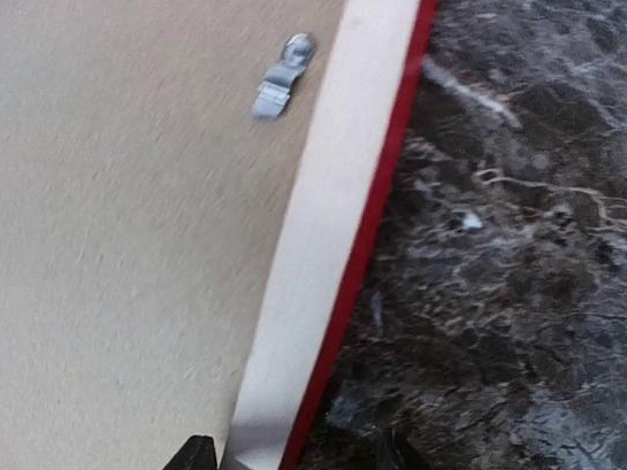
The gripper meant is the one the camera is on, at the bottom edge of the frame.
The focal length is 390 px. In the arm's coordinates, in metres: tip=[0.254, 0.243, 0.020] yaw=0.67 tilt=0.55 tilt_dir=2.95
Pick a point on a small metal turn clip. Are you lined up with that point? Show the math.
Small metal turn clip: at (275, 91)
Spot straight below the gripper: (296, 453)
Error right in the picture ≈ -0.007 m
Error up in the picture ≈ 0.094 m
Picture right, in the arm's axes = (cos(yaw), sin(yaw)) = (cos(0.67), sin(0.67)) = (0.784, 0.621)
Picture up, in the arm's axes = (-sin(yaw), cos(yaw)) = (-0.621, 0.784)
Move = error right * picture right + error up * picture up = -0.007 * (0.784, 0.621) + 0.094 * (-0.621, 0.784) = (-0.064, 0.069) m
Target = tip + move = (0.254, 0.243) + (-0.064, 0.069) = (0.190, 0.312) m
Distance to move = sqrt((-0.064)^2 + 0.069^2) = 0.094 m
Lined up (within 0.02 m)? 0.094 >= 0.02, so no
